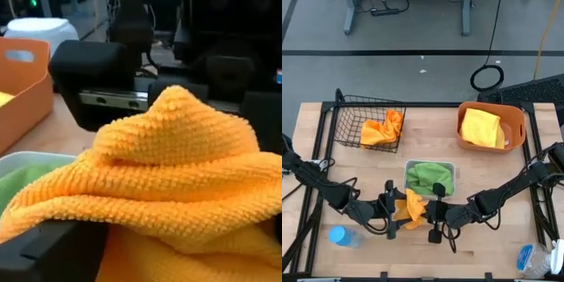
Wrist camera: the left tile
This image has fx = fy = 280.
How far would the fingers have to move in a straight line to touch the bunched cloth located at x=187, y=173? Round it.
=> Approx. 3 centimetres
